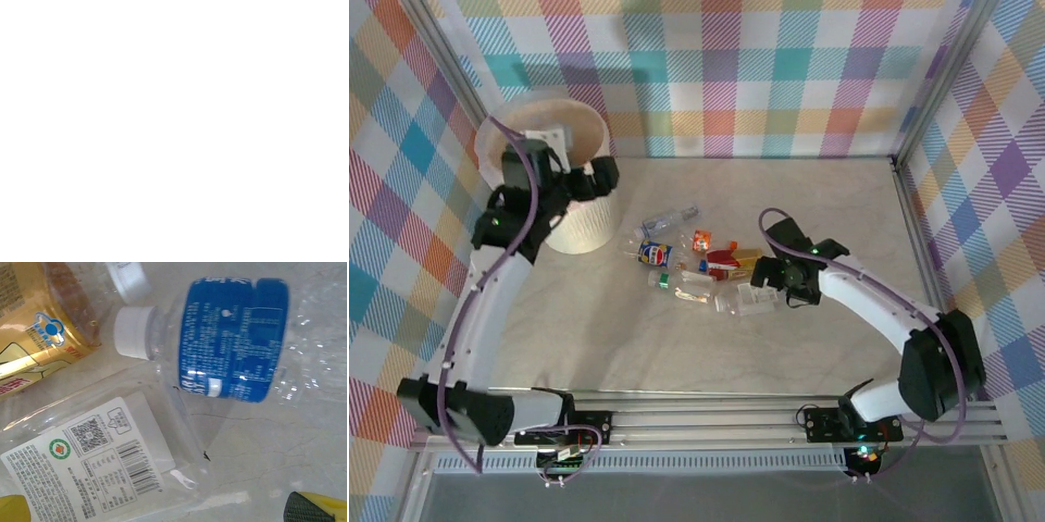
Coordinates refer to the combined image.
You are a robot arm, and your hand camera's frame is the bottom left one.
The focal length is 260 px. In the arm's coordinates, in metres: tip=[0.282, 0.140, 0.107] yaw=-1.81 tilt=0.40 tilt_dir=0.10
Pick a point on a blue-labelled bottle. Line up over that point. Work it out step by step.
Blue-labelled bottle: pixel (235, 337)
Spot straight below the gripper: (168, 468)
Error right in the picture ≈ 0.031 m
Error up in the picture ≈ 0.065 m
Picture right, in the arm's axes = (cos(yaw), sin(yaw)) = (cos(-1.81), sin(-1.81)) = (-0.237, -0.972)
Picture up, in the arm's axes = (-sin(yaw), cos(yaw)) = (0.972, -0.237)
Move = error right × picture right + error up × picture up = 0.031 × (-0.237, -0.972) + 0.065 × (0.972, -0.237) = (0.056, -0.046) m
New position = tip + move = (0.282, 0.140) + (0.056, -0.046) = (0.338, 0.094) m
Distance to move = √(0.056² + (-0.046)²) = 0.072 m
Lined up before the move (within 0.02 m)? 0.072 ≥ 0.02, so no
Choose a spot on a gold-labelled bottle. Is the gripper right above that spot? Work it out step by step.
Gold-labelled bottle: pixel (18, 304)
Spot straight below the gripper: (168, 468)
Error right in the picture ≈ -0.071 m
Error up in the picture ≈ 0.085 m
Picture right, in the arm's axes = (cos(yaw), sin(yaw)) = (cos(-1.81), sin(-1.81)) = (-0.237, -0.972)
Picture up, in the arm's axes = (-sin(yaw), cos(yaw)) = (0.972, -0.237)
Move = error right × picture right + error up × picture up = -0.071 × (-0.237, -0.972) + 0.085 × (0.972, -0.237) = (0.099, 0.049) m
New position = tip + move = (0.282, 0.140) + (0.099, 0.049) = (0.381, 0.189) m
Distance to move = √(0.099² + 0.049²) = 0.110 m
Lined up (within 0.02 m)? 0.110 ≥ 0.02, so no
